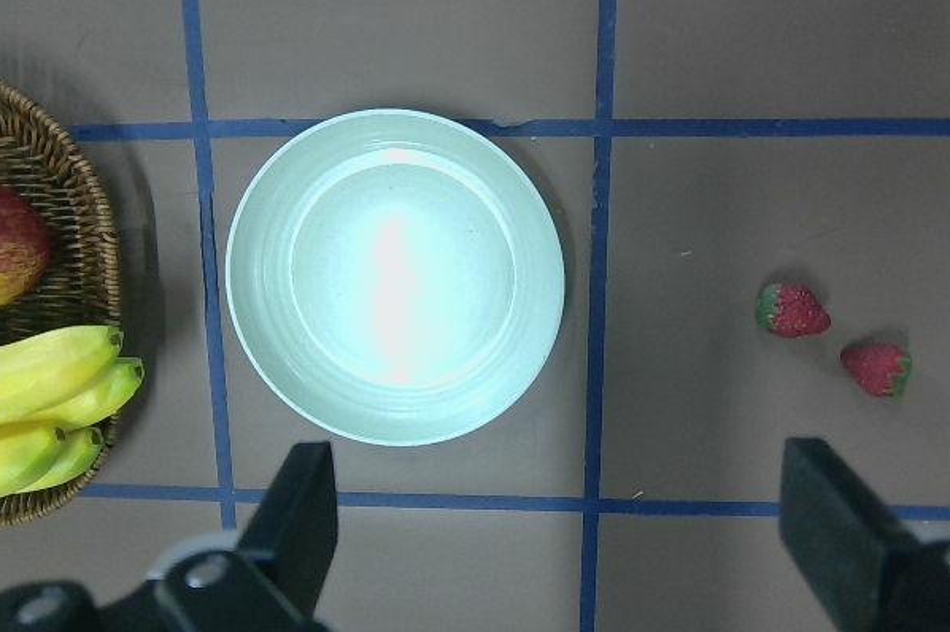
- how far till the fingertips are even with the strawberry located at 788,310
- Approximately 25.5 cm
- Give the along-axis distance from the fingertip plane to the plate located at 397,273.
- Approximately 28.4 cm
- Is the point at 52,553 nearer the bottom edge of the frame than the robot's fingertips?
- Yes
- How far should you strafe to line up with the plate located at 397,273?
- 8.1 cm to the left
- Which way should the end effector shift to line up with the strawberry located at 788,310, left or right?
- Right
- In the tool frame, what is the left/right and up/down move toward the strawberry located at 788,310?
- 14.1 cm to the right; 3.3 cm down
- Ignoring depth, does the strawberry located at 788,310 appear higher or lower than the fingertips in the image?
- Higher
